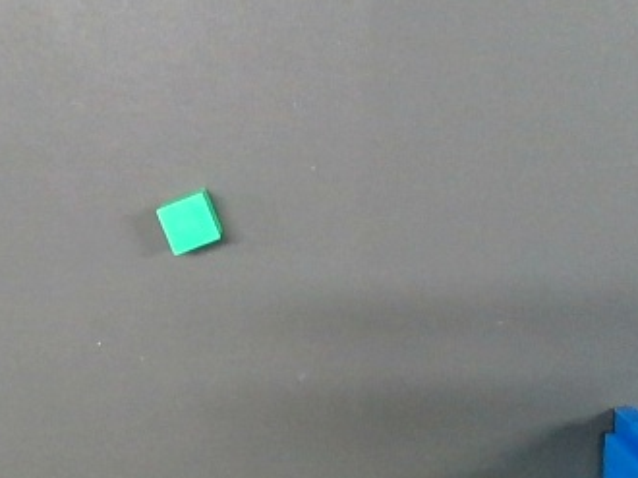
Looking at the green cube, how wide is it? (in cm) about 3.7 cm
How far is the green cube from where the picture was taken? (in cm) about 53.2 cm
